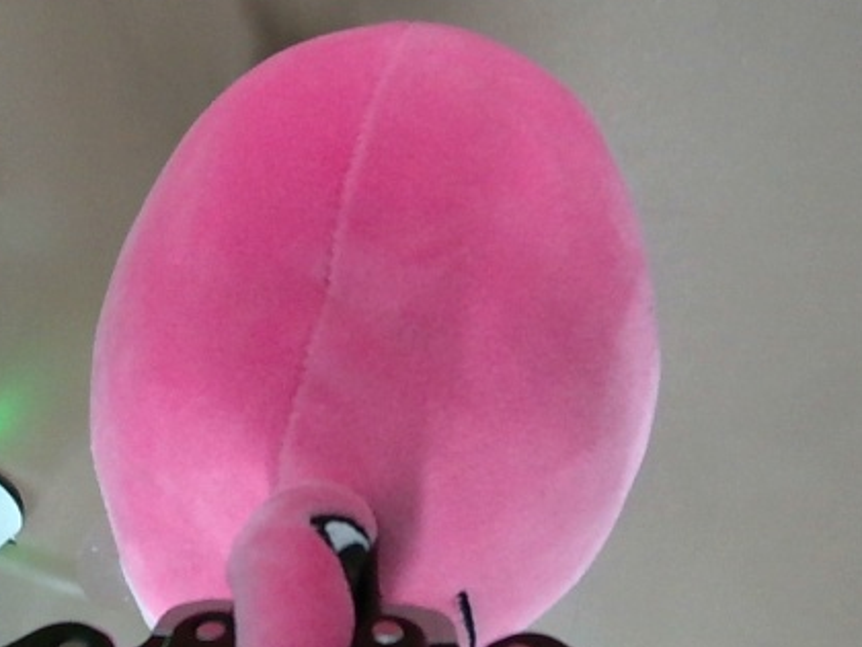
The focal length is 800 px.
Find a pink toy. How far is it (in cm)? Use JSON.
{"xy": [378, 319], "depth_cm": 16.1}
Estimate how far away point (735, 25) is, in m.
0.449
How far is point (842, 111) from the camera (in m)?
0.463
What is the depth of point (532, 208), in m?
0.169
